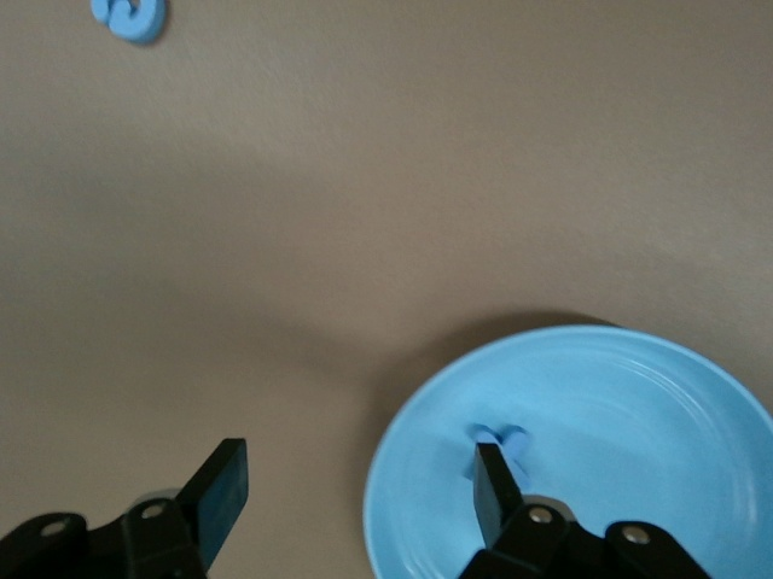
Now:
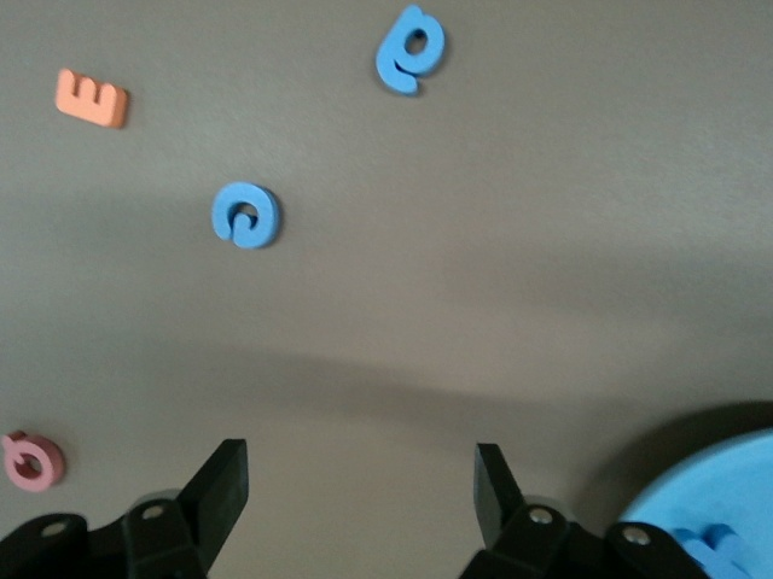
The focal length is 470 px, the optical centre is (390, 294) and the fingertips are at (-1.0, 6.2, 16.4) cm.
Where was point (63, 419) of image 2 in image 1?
out of view
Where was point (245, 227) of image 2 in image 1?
[124, 12]
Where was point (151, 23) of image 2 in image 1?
out of view
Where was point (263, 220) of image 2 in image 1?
[145, 10]
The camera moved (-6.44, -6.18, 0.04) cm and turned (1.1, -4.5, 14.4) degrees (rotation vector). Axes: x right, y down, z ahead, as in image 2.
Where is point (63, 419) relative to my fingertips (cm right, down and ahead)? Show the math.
Same point in image 1: out of view, so can't triangulate
Depth: about 27.6 cm
Right of the camera: about -19.4 cm
Down from the camera: about 7.4 cm
Offset = (right, down, depth) - fingertips = (-19.4, 7.4, 27.6) - (-1.0, 6.2, 16.4) = (-18.4, 1.2, 11.2) cm
Would closing now pinch that exact spot? no
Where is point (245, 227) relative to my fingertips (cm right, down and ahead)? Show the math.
Same point in image 1: (124, 12)
Lens distortion: small
Corrected for the turn = (124, 12) rotated by (-1.1, 4.5, -14.4) degrees = (116, 102)
Disparity in x = 116 - 245 = -129 px
Pixels from centre = 116 - 390 = -274 px
Depth = (focal length * move right - pixels from centre * move ahead) / disparity = (470 * (-6.44) - (-274) * 0.04) / (-129) = (-3026.8 - (-10.96)) / (-129) = -3015.84 / (-129) = 23.4 cm
Right of the camera = (x - centre x) * depth / focal length = (245 - 390) * 23.4 / 470 = -7.2 cm
Down from the camera = (y - centre y) * depth / focal length = (227 - 294) * 23.4 / 470 = -3.3 cm
Offset = (right, down, depth) - fingertips = (-7.2, -3.3, 23.4) - (-1.0, 6.2, 16.4) = (-6.2, -9.5, 7.0) cm
Would closing now pinch that exact spot? no
